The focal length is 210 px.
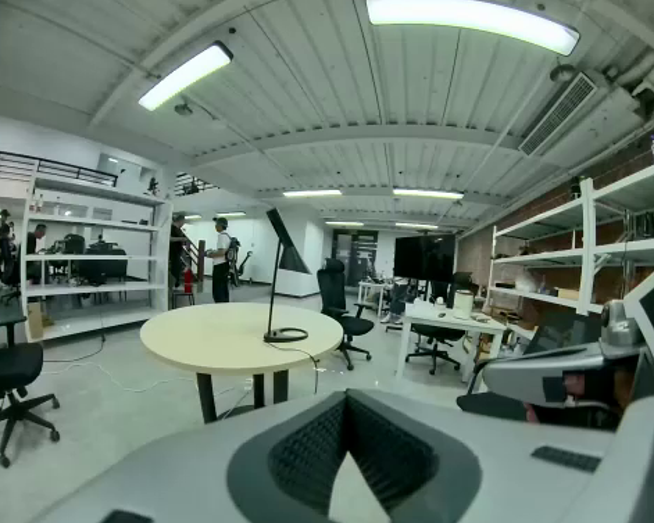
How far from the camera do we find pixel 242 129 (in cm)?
281.4

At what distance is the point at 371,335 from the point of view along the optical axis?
10.844ft

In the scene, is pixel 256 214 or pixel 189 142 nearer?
pixel 189 142

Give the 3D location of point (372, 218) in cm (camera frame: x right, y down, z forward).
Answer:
(125.5, -121.1, 571.8)

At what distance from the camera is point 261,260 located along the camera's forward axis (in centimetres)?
614.8

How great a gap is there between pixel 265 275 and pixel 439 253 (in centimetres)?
475.1

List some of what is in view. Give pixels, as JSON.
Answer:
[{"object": "lamp", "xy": [272, 279]}]

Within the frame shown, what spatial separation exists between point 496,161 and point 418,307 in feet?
8.870

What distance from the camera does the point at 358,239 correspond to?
5.932m

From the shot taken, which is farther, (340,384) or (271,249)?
(271,249)

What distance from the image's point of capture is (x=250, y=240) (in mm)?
6286

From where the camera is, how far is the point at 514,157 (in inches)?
88.58

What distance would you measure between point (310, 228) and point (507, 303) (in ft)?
16.689

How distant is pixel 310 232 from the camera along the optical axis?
235.15 inches

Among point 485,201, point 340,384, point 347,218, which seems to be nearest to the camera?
point 340,384

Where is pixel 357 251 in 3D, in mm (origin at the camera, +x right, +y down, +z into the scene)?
(866, -286, 5948)

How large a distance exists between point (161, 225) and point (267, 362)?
3.596m

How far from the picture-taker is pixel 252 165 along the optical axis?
404.3 cm
